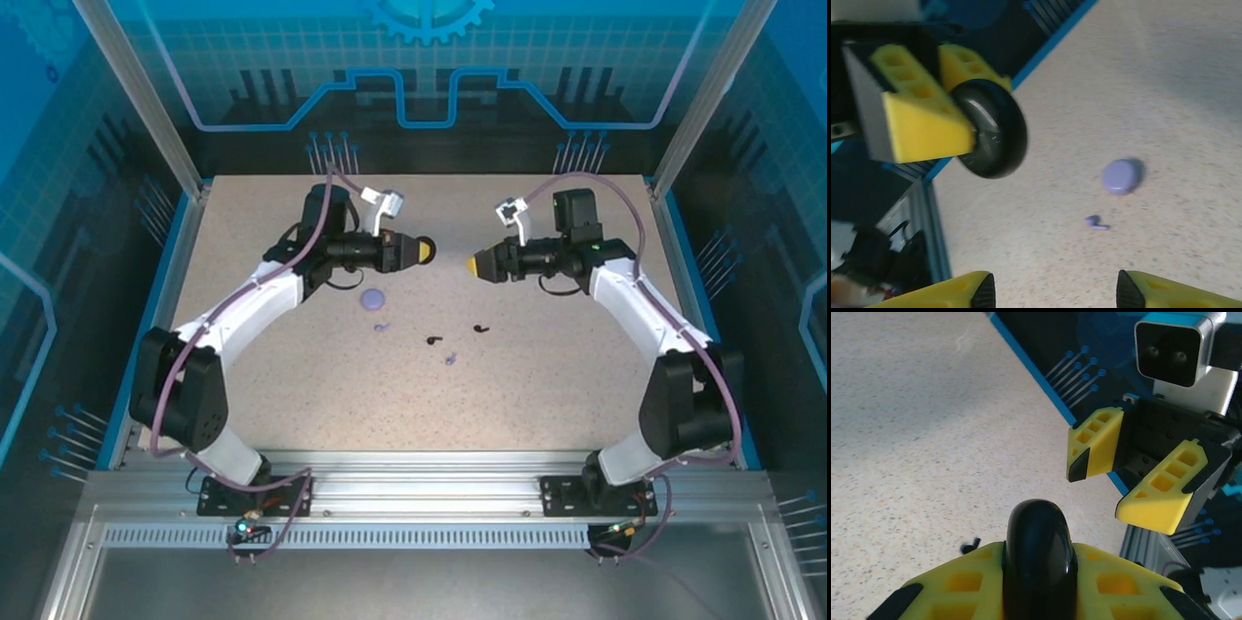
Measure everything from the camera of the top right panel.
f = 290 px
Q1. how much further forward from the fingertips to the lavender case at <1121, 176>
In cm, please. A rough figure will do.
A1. approx. 26 cm

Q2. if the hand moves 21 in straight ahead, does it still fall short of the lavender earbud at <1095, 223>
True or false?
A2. false

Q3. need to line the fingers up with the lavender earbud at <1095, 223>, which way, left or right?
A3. right

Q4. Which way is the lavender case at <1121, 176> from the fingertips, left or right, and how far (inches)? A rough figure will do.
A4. right 3 in

